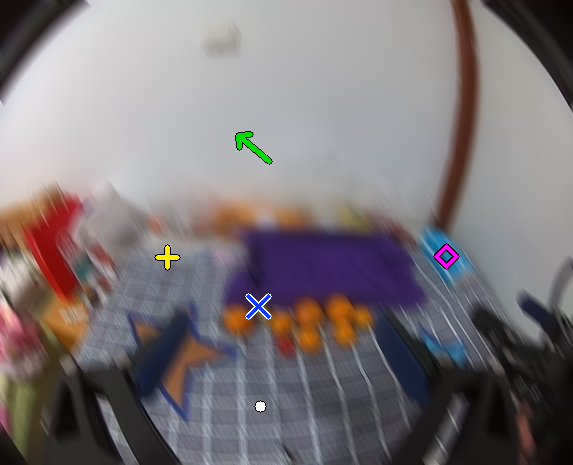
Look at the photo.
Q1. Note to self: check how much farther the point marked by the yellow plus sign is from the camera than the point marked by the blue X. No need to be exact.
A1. 8 cm

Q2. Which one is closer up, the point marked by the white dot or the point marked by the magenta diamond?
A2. the point marked by the white dot

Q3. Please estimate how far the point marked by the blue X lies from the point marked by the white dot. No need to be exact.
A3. 16 cm

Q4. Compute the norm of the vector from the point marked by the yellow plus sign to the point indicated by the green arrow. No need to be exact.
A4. 35 cm

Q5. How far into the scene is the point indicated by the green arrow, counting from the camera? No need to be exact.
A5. 51 cm

